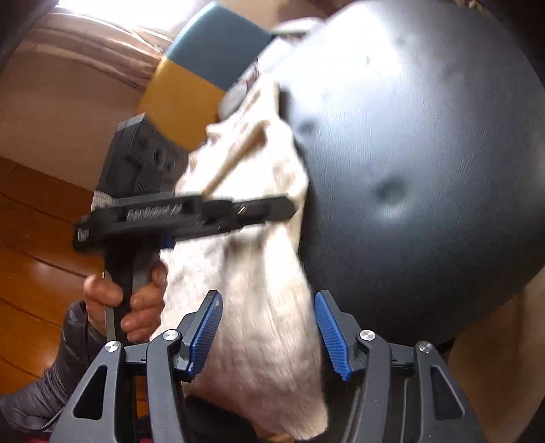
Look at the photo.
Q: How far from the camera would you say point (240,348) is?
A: 0.139 m
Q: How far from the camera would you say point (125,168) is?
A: 0.126 m
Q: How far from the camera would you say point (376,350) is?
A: 0.062 m
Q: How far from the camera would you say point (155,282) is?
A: 0.146 m
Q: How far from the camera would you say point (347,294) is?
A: 0.126 m
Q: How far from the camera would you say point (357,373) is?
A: 0.057 m
